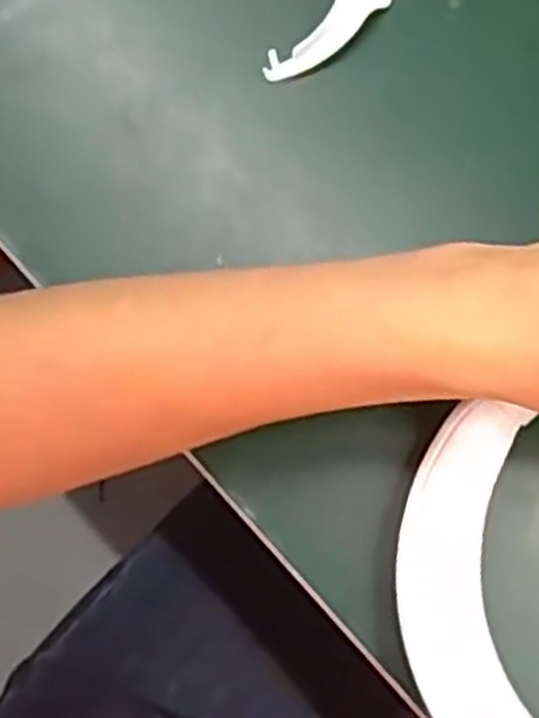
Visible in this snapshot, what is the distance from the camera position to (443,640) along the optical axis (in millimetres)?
274

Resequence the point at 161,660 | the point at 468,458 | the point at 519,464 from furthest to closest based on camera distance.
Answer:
1. the point at 161,660
2. the point at 519,464
3. the point at 468,458

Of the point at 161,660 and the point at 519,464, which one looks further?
the point at 161,660

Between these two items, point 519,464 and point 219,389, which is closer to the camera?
point 219,389

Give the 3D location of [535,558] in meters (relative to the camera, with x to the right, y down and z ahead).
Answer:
(0.088, 0.066, 0.316)

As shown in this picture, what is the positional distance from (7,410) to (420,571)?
0.409ft

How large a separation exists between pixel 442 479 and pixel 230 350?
7.9 centimetres

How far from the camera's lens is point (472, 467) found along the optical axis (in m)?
0.286

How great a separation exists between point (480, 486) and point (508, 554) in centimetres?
4.2

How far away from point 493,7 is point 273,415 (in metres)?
0.180

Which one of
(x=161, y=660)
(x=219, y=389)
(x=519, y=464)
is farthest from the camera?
(x=161, y=660)

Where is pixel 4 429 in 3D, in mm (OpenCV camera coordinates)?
(-73, 19, 278)

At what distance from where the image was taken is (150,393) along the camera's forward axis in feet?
0.850

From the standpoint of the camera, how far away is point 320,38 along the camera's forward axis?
1.091 ft

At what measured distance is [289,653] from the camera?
0.497 metres

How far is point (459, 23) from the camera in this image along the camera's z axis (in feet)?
1.117

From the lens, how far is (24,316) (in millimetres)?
269

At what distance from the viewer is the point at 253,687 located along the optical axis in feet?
1.616

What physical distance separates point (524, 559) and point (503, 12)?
0.634 feet

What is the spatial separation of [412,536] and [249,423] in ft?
0.200

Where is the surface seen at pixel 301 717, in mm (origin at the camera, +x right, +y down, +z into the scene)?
(17, 183, 502)

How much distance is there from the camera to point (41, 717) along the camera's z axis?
498 millimetres
